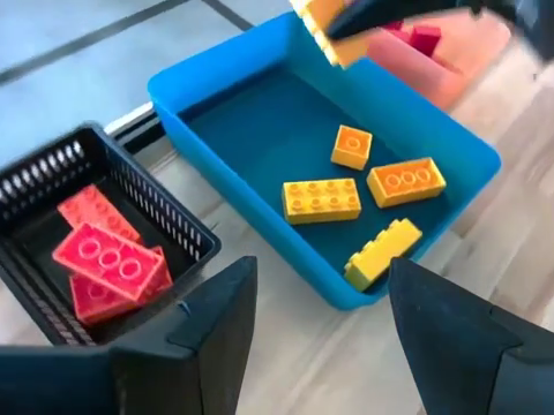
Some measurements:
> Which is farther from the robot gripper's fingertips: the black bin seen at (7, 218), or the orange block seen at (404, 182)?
The black bin.
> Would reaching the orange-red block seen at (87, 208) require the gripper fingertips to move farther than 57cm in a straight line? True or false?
False.
